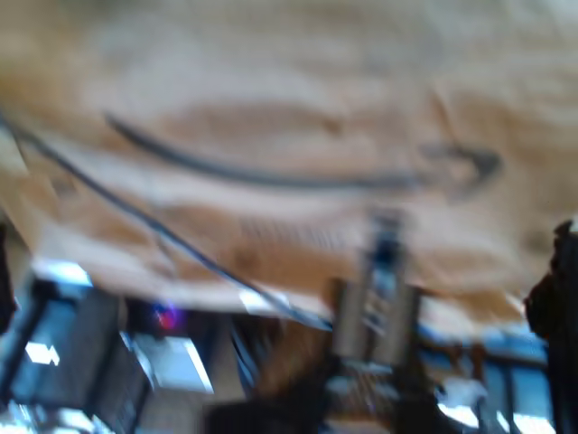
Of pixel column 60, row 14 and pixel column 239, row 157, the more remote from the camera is pixel column 239, row 157.
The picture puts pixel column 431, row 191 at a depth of 40.7 centimetres.
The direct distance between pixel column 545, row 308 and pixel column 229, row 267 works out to 40.7 centimetres.
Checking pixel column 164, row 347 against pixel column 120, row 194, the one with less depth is pixel column 120, row 194.
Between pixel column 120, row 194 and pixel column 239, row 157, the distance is 12.1 centimetres.
